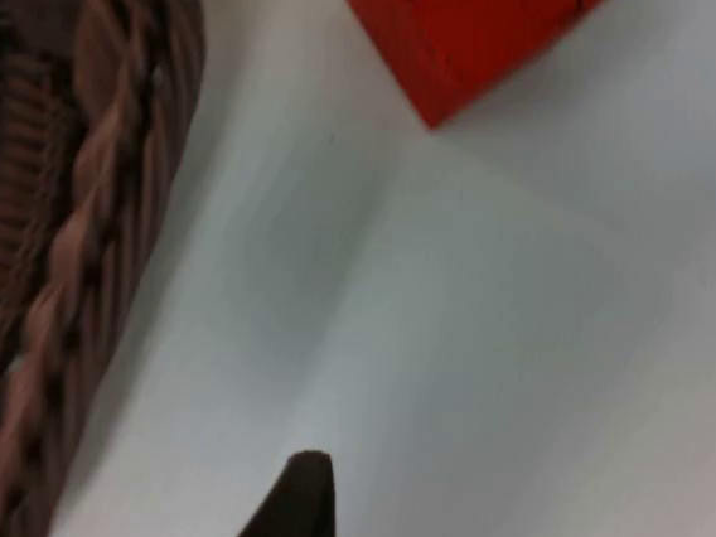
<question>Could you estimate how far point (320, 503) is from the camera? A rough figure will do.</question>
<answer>9 cm</answer>
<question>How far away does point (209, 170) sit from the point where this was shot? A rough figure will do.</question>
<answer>23 cm</answer>
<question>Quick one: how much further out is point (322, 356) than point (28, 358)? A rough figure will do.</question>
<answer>6 cm</answer>
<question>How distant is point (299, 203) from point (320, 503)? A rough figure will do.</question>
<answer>15 cm</answer>
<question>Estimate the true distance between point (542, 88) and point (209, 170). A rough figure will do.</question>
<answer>10 cm</answer>
